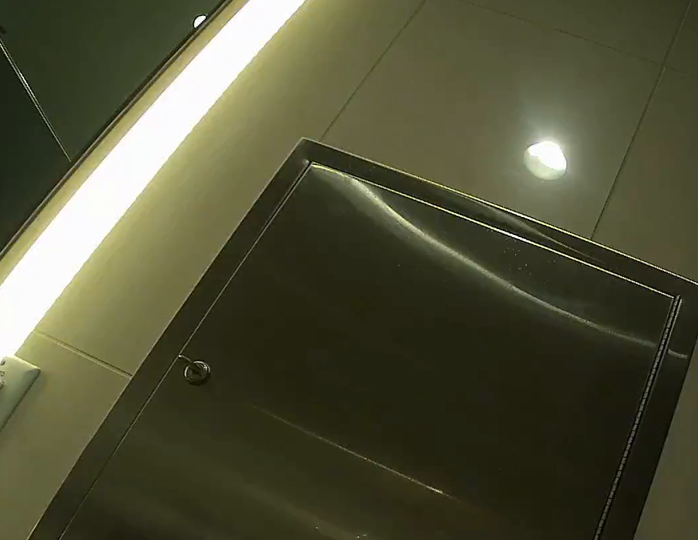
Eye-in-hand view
(1) Point x=491, y=146: less than 40 centimeters from camera? Reply YES or NO.
Solution: NO.
(2) How far is point x=62, y=172 from me, looking through this camera?
Solution: About 64.7 centimeters.
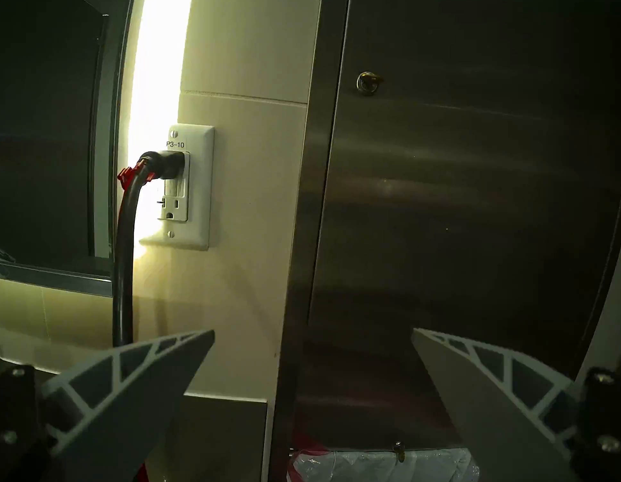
(3) Point x=529, y=18: less than 12 centimeters from camera? Reply YES or NO.
Solution: NO.
(4) How far is point x=399, y=188 from me, looking through this camera?
Solution: About 31.1 centimeters.
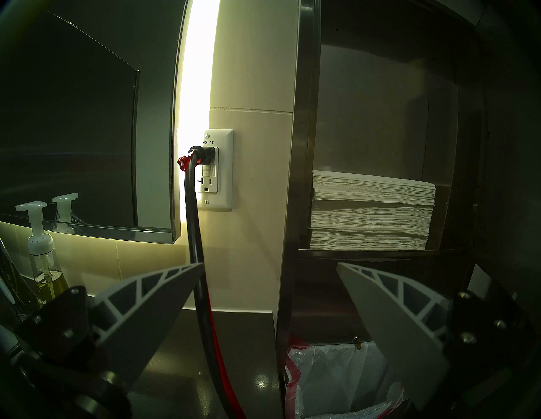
(5) Point x=91, y=165: less than 50 centimeters from camera? Reply YES or NO.
Solution: YES.
(6) How far is point x=366, y=163 from me, looking through this camera?
Solution: About 31.1 centimeters.
